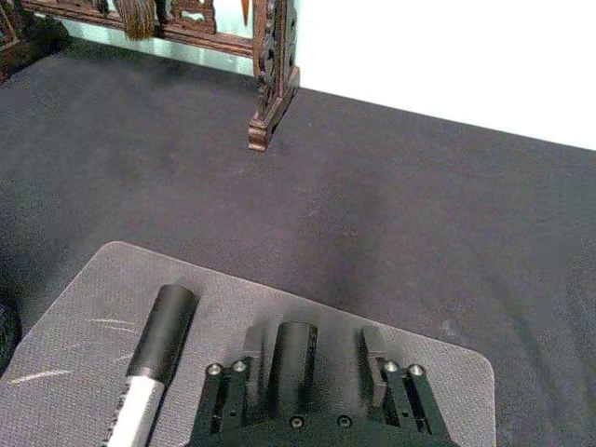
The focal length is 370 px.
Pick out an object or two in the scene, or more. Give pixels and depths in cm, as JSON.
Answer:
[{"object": "black marker", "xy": [291, 354], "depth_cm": 17.0}]

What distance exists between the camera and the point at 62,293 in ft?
0.66

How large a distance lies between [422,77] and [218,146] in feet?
0.59

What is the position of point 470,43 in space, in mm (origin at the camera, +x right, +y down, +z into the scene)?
(134, -138, 278)

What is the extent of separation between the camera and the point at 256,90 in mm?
342

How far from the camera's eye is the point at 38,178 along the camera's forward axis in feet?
0.85

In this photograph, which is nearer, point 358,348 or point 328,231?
point 358,348

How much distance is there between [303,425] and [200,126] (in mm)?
258

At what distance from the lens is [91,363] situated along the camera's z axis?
178mm

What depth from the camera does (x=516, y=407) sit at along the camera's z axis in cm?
17.7

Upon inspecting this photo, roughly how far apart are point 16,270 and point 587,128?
0.42 m

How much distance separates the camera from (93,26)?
0.37m

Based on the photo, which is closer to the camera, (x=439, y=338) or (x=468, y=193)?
(x=439, y=338)

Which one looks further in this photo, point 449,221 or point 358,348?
point 449,221

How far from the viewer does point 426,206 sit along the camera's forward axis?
0.26m

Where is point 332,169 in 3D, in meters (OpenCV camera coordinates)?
(0.028, -0.042, 0.279)

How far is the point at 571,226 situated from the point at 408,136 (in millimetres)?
135

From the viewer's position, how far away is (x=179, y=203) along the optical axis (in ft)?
0.82
